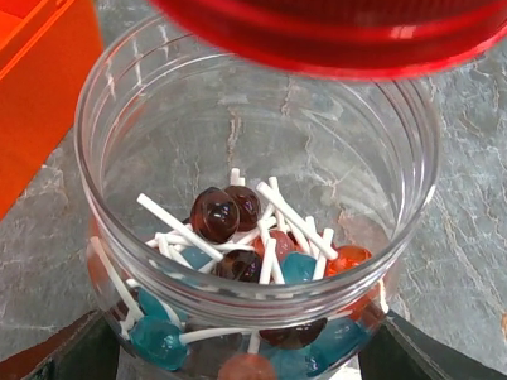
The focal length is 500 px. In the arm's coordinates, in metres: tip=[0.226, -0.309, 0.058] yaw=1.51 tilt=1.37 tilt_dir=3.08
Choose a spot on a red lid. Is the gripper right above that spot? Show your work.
Red lid: pixel (347, 11)
Where the gripper would land: (241, 312)
Offset right in the image ≈ 0.010 m
Offset up in the image ≈ -0.004 m
Image right, in the arm's axes = (cos(yaw), sin(yaw)) = (cos(1.51), sin(1.51)) = (0.061, 0.998)
Image up, in the arm's axes = (-sin(yaw), cos(yaw)) = (-0.998, 0.061)
Move = offset right * image right + offset up * image up = 0.010 * (0.061, 0.998) + (-0.004) * (-0.998, 0.061) = (0.005, 0.010) m
New position = tip + move = (0.226, -0.309) + (0.005, 0.010) = (0.231, -0.299) m
Distance to move = sqrt(0.005^2 + 0.010^2) = 0.011 m
Lined up (within 0.02 m)? 0.011 < 0.02, so yes
